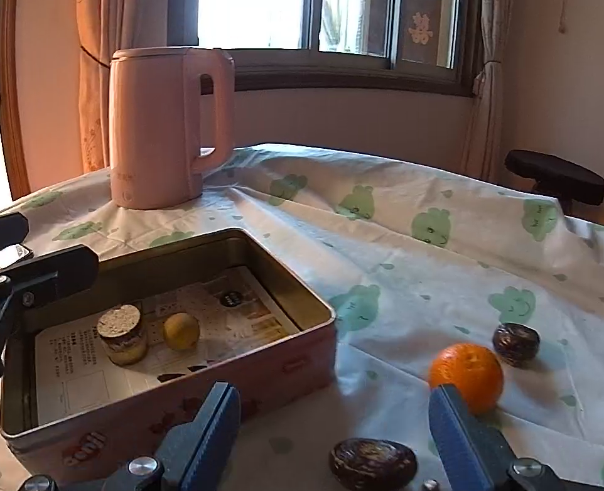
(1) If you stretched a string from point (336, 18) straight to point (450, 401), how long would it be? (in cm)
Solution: 177.0 cm.
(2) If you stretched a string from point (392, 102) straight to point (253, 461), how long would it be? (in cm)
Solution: 181.3 cm.
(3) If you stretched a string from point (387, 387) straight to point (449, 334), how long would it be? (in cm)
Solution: 7.5 cm.
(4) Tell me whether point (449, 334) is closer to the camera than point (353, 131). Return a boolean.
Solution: True
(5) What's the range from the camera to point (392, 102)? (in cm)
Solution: 173.5 cm.
